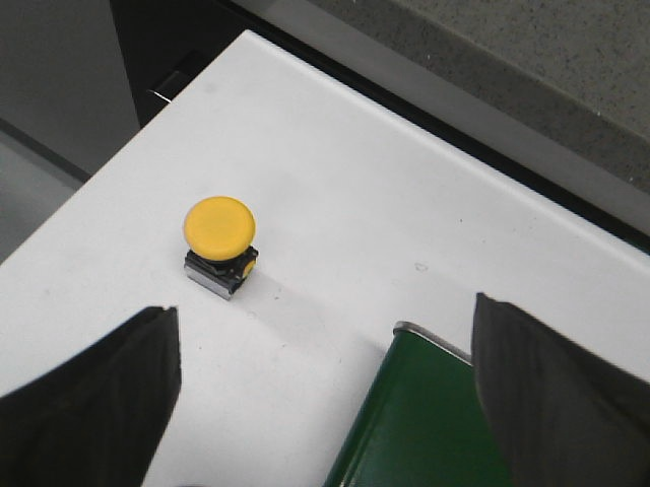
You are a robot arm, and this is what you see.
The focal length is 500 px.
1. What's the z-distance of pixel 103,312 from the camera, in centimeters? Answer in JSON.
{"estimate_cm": 31.0}
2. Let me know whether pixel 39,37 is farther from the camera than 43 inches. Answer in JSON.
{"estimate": false}
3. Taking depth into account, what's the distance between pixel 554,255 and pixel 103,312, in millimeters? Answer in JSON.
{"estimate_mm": 324}
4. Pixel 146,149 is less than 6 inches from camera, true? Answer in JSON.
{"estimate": false}
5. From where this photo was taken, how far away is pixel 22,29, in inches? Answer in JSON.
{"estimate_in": 27.8}
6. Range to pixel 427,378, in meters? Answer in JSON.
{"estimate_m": 0.256}
